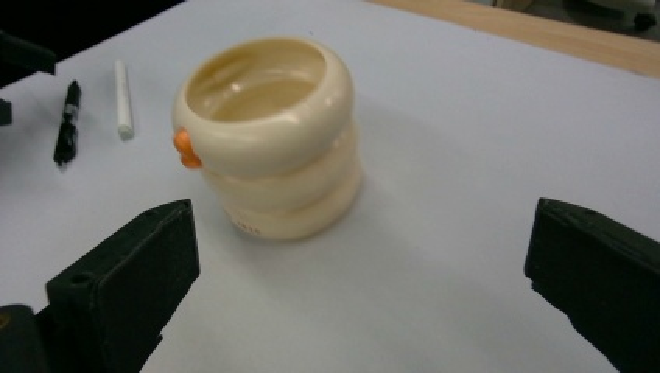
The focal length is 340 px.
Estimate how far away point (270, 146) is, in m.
0.16
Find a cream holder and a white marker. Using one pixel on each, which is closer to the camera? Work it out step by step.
Cream holder: at (266, 128), depth ≈ 15.7 cm
White marker: at (125, 120), depth ≈ 32.4 cm
Depths: 15.7 < 32.4
Closer: cream holder
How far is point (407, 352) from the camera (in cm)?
17.9
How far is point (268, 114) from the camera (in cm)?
23.2
